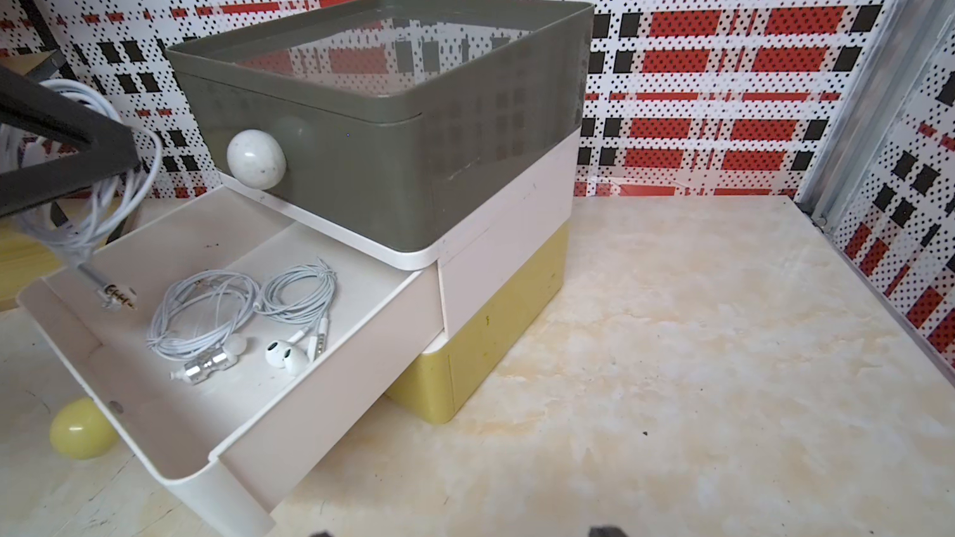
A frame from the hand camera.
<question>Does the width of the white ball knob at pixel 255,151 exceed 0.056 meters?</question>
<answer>no</answer>
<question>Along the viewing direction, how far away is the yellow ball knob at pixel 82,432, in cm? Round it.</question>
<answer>21 centimeters</answer>
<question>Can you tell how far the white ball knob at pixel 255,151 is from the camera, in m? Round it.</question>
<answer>0.22 meters</answer>
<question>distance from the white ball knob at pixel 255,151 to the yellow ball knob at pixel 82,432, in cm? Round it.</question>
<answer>15 centimeters</answer>
